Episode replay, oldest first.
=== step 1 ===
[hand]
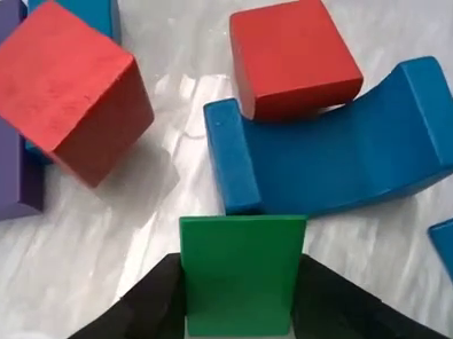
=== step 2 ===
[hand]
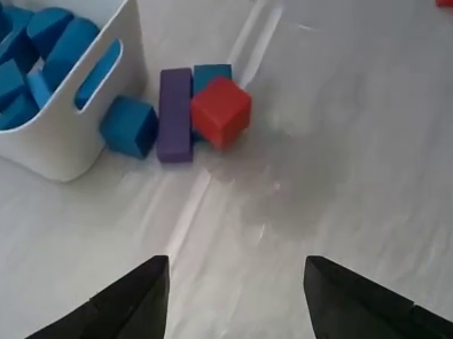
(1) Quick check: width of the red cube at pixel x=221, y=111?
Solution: around 4.1 centimetres
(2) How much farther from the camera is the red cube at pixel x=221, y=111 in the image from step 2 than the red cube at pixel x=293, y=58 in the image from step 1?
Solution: 13.2 centimetres
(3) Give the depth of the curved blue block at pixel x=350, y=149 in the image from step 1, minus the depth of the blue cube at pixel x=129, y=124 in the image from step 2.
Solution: -15.1 centimetres
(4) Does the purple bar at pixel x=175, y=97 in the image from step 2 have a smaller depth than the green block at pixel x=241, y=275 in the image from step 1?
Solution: no
